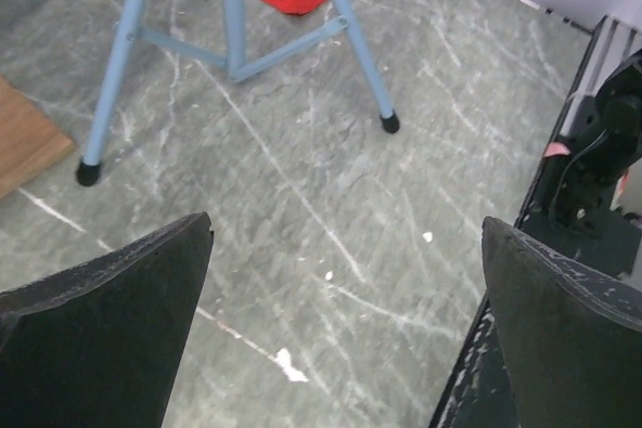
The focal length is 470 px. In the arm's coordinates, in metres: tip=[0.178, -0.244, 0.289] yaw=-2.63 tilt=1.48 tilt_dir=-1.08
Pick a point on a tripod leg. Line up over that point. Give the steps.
Tripod leg: pixel (91, 154)
Going straight down, the gripper lands at: (289, 379)
Error right in the picture ≈ -0.187 m
Error up in the picture ≈ 0.163 m
Picture right, in the arm's axes = (cos(yaw), sin(yaw)) = (cos(-2.63), sin(-2.63)) = (-0.872, -0.490)
Picture up, in the arm's axes = (-sin(yaw), cos(yaw)) = (0.490, -0.872)
Move = error right * picture right + error up * picture up = -0.187 * (-0.872, -0.490) + 0.163 * (0.490, -0.872) = (0.243, -0.051) m
Goal = tip + move = (0.178, -0.244) + (0.243, -0.051) = (0.421, -0.295) m
Distance to move = sqrt(0.243^2 + (-0.051)^2) = 0.248 m
Lined up to begin with (within 0.02 m)? 0.248 >= 0.02, so no
